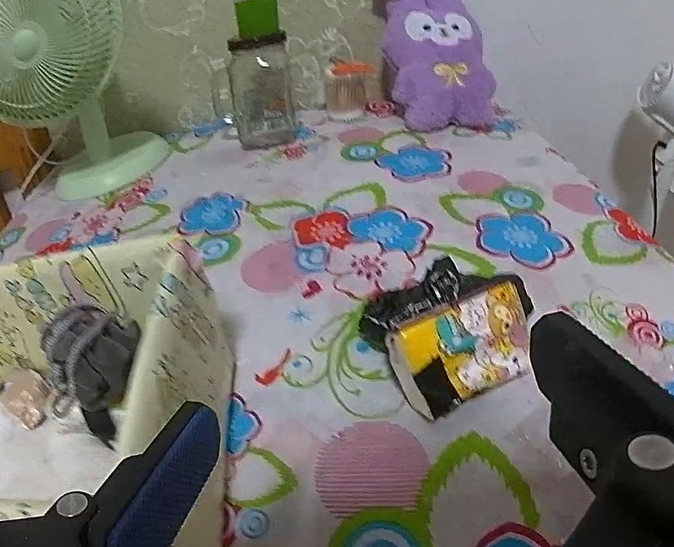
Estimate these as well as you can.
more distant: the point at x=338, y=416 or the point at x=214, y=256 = point at x=214, y=256
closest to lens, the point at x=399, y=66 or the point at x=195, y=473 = point at x=195, y=473
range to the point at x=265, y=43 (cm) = 48.9
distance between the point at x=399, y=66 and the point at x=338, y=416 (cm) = 47.3
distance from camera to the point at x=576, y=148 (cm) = 75.5
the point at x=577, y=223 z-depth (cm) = 36.9
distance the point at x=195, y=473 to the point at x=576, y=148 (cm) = 85.1
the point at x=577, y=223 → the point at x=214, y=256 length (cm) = 31.3
